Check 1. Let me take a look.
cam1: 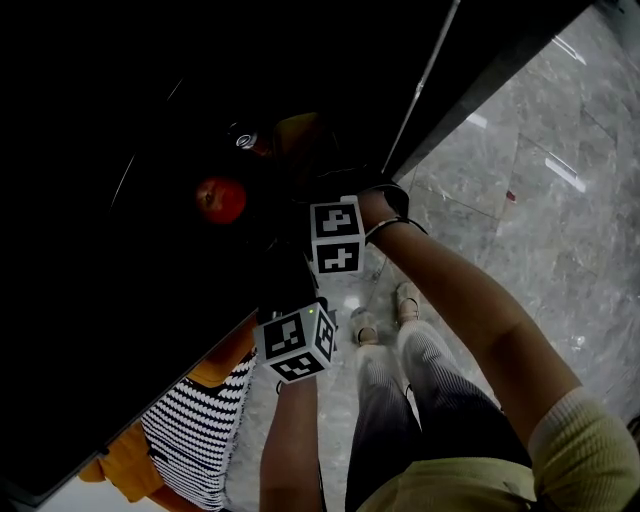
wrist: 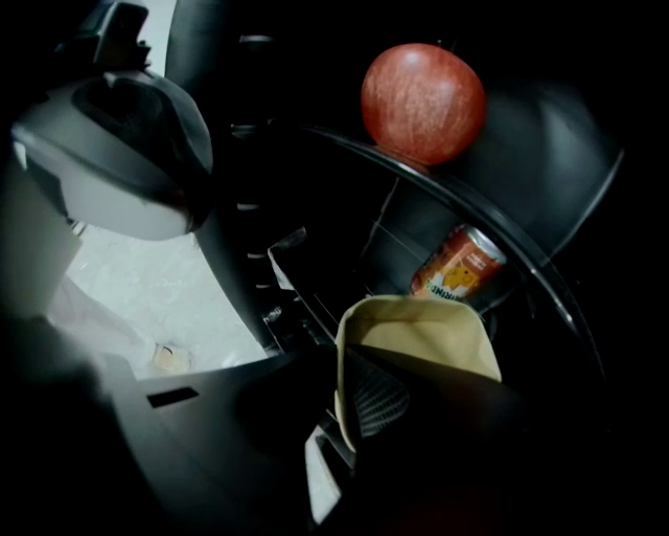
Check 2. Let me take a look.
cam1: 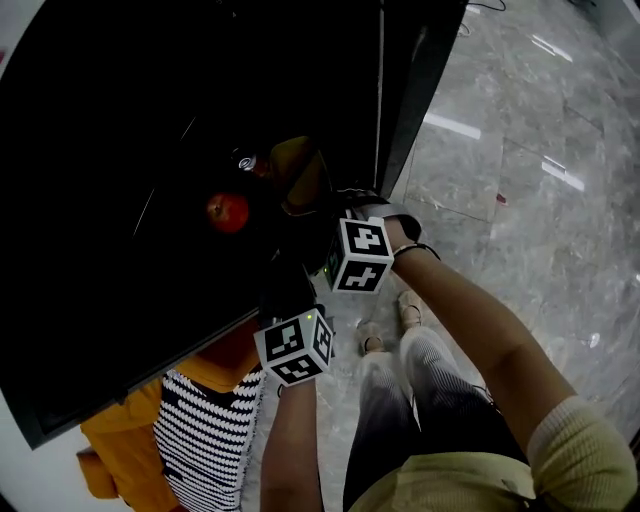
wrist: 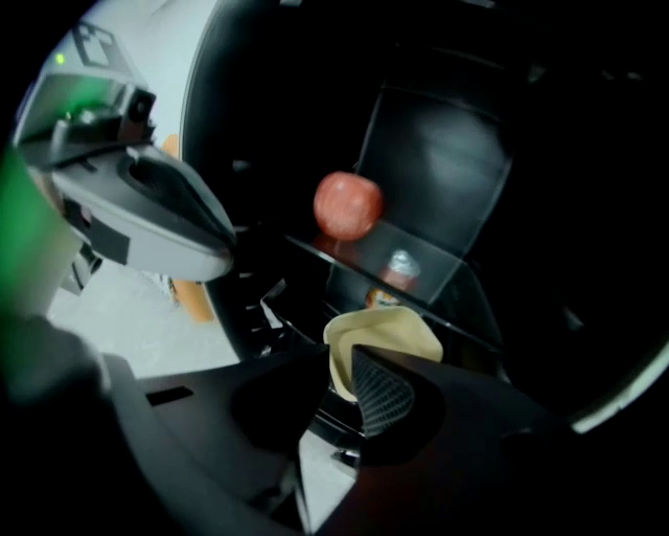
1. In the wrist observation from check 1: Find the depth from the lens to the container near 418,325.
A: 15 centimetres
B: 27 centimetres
A
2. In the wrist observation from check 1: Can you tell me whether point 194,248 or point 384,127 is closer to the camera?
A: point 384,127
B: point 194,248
A
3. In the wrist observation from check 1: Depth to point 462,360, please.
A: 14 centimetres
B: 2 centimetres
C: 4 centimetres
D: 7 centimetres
A
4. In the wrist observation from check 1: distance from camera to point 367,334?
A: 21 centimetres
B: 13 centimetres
B
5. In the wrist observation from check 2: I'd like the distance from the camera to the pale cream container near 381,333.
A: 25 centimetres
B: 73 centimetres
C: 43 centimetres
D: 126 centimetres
A
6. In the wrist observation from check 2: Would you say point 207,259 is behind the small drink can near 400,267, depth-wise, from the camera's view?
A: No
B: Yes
A
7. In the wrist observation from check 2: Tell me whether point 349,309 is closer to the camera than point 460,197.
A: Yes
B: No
B
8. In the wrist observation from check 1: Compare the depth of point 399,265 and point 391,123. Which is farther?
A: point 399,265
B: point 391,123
A
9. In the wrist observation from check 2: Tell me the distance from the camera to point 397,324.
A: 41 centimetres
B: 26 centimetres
B
